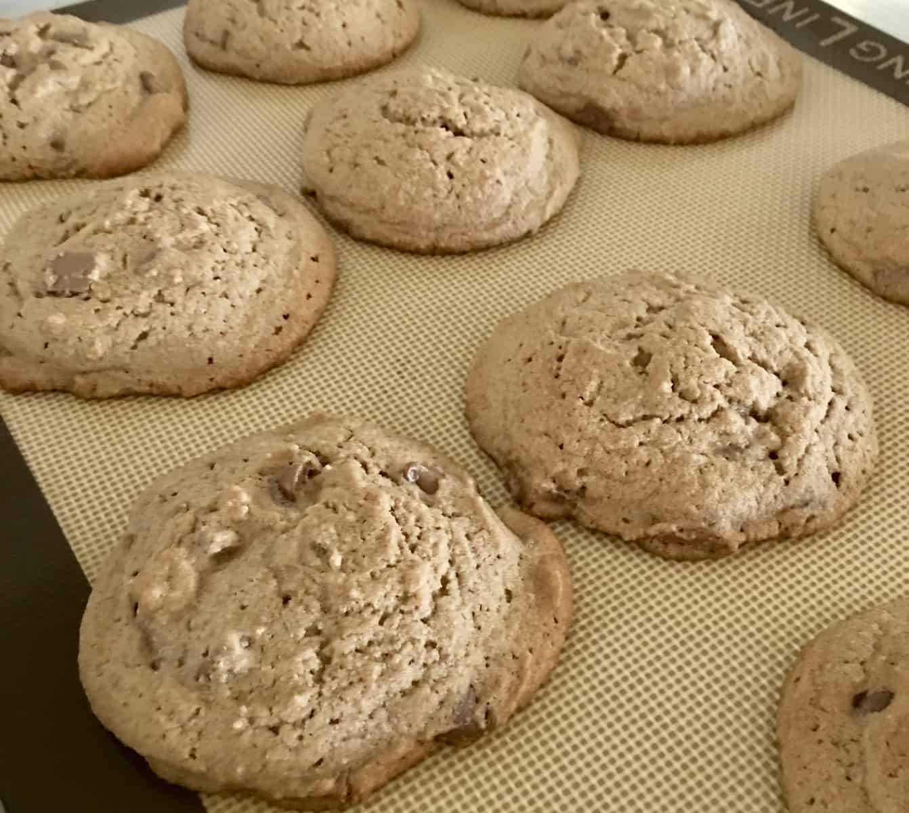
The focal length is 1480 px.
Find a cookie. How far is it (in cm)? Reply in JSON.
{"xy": [674, 414], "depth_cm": 25.8}
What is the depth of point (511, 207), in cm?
30.7
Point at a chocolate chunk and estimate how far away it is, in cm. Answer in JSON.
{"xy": [464, 721], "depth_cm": 23.2}
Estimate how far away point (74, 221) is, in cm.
29.2
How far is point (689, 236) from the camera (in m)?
0.31
